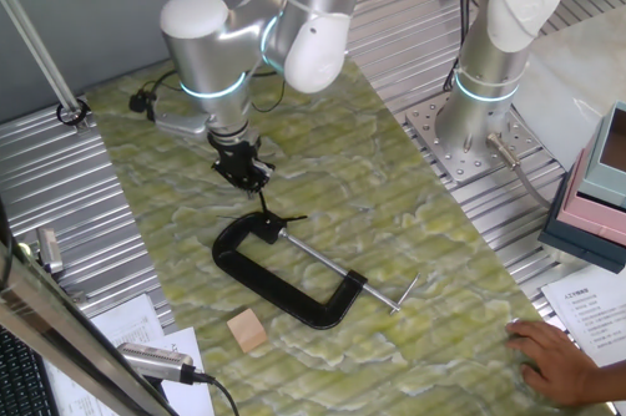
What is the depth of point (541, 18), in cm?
95.4
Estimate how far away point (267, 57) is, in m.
0.84
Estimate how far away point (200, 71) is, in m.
0.84
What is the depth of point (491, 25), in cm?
96.2
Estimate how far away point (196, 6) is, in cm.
76.4
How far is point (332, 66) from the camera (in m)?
0.83
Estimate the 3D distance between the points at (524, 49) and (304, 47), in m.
0.44
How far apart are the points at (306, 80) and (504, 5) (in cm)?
35.3
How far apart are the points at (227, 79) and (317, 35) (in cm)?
17.1
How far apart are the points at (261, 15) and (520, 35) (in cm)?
44.8
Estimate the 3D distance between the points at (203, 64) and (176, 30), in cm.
6.3
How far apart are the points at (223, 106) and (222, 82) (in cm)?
4.7
